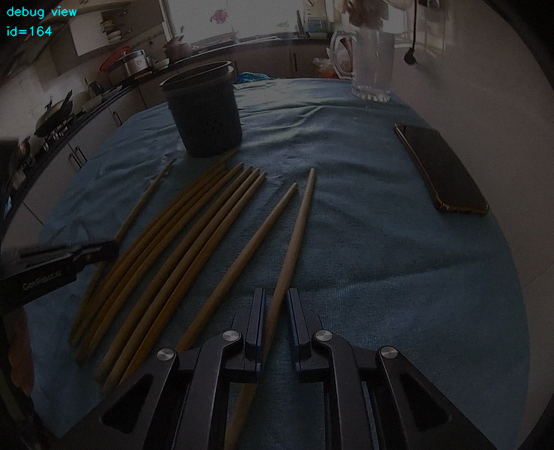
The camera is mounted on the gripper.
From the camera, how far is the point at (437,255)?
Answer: Around 12.8 centimetres.
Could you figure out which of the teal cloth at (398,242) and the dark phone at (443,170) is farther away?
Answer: The dark phone.
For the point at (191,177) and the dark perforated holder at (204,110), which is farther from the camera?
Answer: The point at (191,177).
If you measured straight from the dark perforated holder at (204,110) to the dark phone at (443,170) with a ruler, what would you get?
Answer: Around 26.3 centimetres.
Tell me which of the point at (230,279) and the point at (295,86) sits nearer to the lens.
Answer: The point at (230,279).
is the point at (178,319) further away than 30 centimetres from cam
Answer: No.
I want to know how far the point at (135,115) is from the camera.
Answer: Around 44.4 centimetres.
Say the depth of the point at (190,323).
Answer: Around 12.5 centimetres.
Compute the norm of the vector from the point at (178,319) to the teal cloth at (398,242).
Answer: Around 16.7 centimetres.
